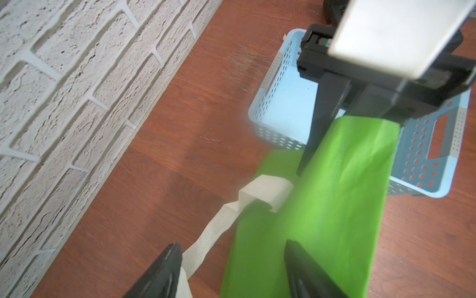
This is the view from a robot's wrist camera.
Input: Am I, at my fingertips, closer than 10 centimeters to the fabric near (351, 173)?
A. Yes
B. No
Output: A. Yes
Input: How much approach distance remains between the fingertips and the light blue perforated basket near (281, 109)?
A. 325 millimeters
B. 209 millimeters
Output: A. 325 millimeters
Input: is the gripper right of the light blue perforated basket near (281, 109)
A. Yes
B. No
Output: B. No
